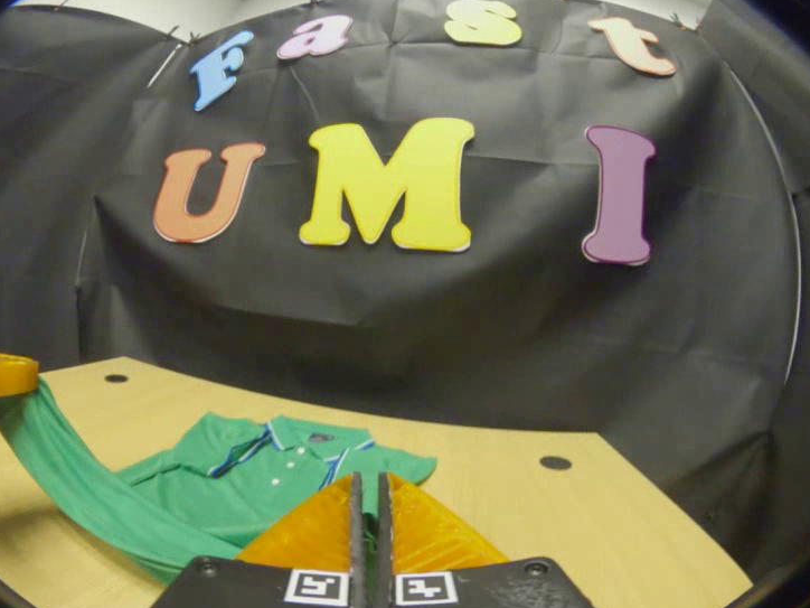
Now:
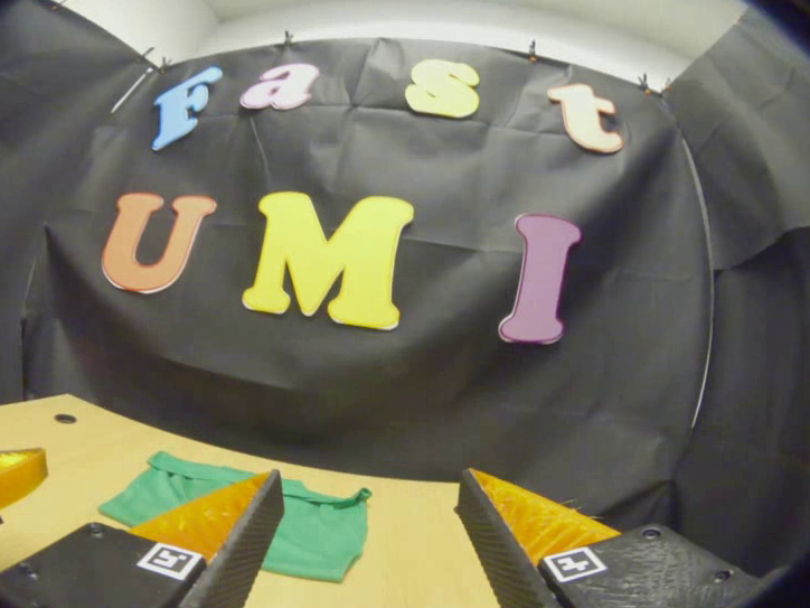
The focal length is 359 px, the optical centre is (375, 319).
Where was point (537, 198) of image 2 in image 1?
[602, 114]
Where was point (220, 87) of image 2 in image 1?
[254, 47]
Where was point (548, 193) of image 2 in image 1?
[613, 110]
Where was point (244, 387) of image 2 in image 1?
[306, 328]
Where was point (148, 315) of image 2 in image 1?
[202, 264]
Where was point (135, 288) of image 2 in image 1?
[188, 238]
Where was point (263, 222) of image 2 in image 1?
[315, 155]
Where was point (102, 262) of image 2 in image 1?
[153, 219]
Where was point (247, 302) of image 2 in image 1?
[305, 237]
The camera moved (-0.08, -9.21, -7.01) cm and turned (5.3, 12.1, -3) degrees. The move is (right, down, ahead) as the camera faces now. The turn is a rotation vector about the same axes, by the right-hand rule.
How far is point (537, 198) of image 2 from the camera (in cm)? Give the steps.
Same point in image 1: (602, 114)
Lens distortion: too large to triangulate
Depth ≈ 70.5 cm
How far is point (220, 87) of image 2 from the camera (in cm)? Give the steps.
Same point in image 1: (254, 47)
Lens distortion: too large to triangulate
Depth ≈ 82.6 cm
